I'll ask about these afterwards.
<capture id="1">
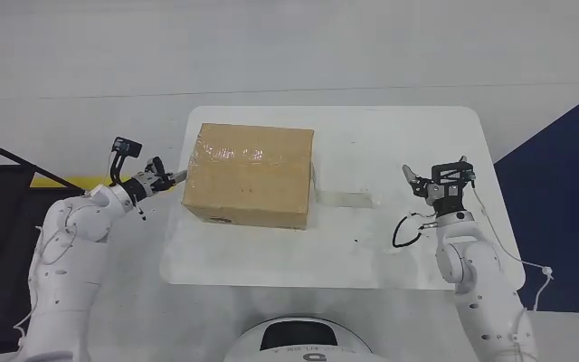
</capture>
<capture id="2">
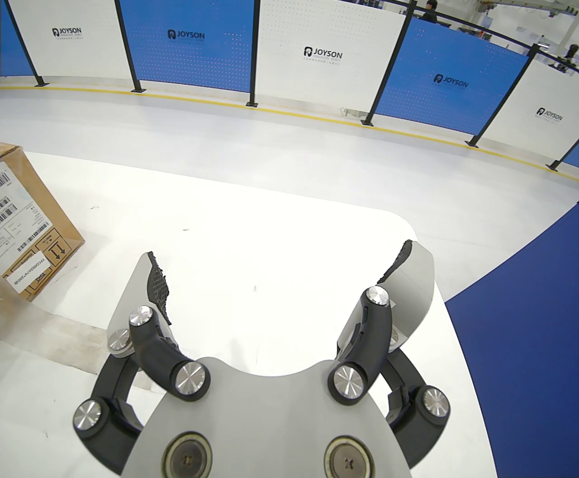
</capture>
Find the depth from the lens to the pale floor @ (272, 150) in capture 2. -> 1.90 metres
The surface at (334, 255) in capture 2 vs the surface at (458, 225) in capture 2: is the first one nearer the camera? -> Yes
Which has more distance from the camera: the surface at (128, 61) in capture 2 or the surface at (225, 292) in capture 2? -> The surface at (128, 61) in capture 2
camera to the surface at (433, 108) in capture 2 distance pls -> 2.40 metres
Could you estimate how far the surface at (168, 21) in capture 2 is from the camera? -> 2.05 metres
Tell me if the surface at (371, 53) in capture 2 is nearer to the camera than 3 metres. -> Yes
